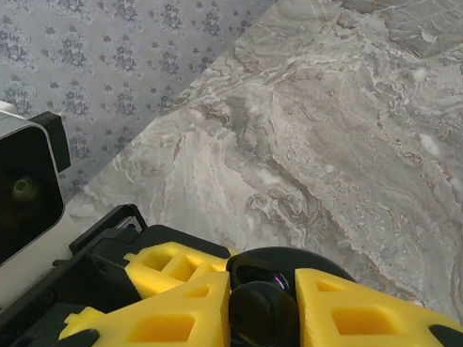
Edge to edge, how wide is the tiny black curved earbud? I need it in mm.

15 mm

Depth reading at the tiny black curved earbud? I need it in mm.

81 mm

